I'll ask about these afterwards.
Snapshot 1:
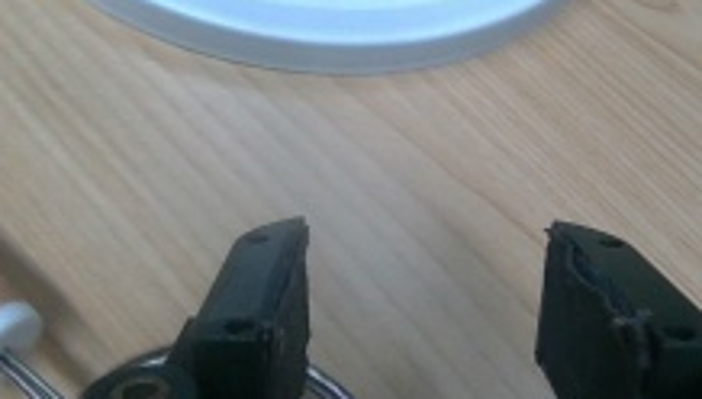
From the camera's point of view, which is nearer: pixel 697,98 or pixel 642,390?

Pixel 642,390

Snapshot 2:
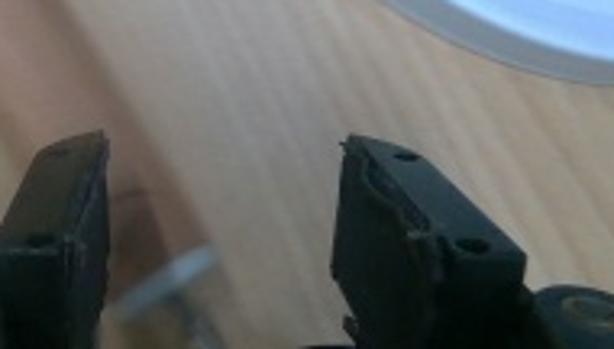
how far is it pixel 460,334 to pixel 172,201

3.0 inches

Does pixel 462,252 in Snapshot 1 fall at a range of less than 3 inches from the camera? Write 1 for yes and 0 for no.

0

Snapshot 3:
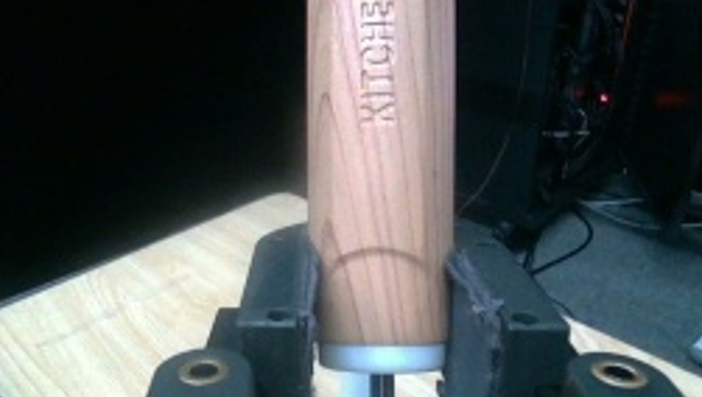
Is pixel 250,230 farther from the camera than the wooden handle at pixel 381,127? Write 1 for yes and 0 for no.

1

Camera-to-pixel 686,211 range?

70.7 inches

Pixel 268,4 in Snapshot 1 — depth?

7.1 inches

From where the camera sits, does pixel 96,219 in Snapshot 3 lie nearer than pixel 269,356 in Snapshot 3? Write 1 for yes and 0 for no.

0

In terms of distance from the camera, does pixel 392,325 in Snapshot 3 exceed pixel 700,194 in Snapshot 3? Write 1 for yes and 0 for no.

0

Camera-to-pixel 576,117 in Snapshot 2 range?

7.1 inches

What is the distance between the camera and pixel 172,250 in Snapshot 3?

24.4 inches

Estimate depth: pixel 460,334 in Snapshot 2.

3.2 inches

